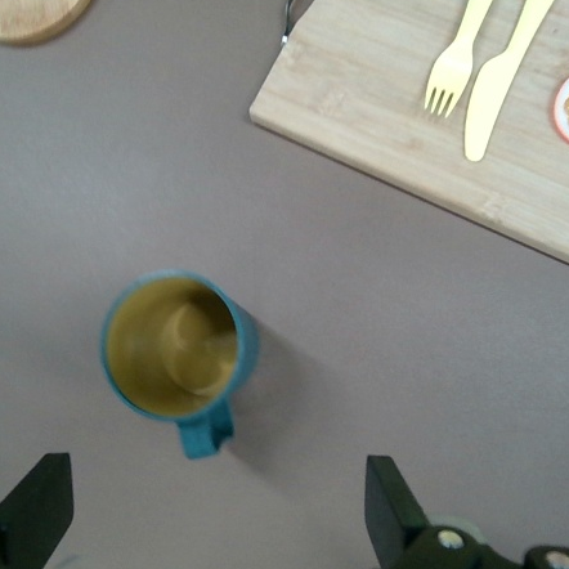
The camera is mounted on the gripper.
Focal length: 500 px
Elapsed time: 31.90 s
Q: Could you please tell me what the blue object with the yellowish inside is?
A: It is a mug with a handle.
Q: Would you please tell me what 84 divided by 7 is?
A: It is 12.
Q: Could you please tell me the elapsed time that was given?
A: 31.90 s
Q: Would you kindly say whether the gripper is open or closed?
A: The gripper is open, with its two dark fingers well apart.
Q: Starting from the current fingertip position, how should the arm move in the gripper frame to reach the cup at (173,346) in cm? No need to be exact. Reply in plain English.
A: 5 cm left, 1 cm up and 21 cm forward from the fingertips.
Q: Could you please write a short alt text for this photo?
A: A robot gripper's view of a grey tabletop with a blue mug and a wooden board holding a yellow fork and knife.
